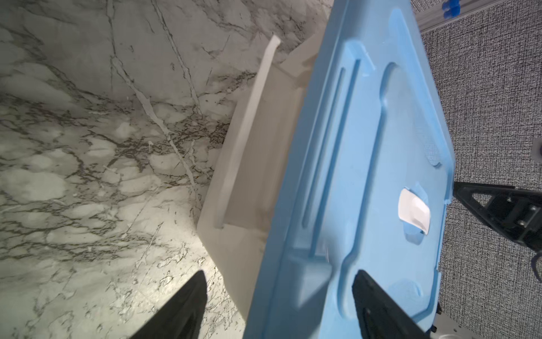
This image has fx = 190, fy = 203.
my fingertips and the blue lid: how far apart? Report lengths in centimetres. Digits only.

9.3

